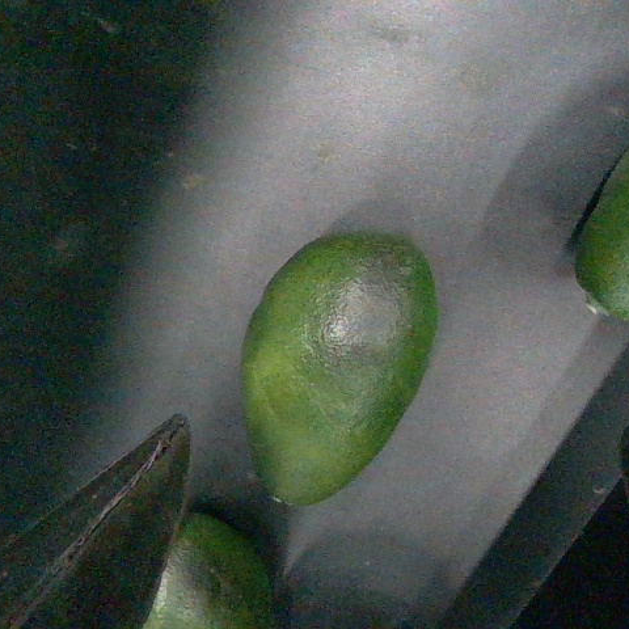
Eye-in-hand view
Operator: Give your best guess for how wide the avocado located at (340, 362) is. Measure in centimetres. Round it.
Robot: Just about 5cm.
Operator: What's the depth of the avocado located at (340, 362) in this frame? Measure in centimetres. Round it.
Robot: Estimated at 14cm.
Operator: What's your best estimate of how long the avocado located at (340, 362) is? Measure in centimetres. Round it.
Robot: I'd say 9cm.
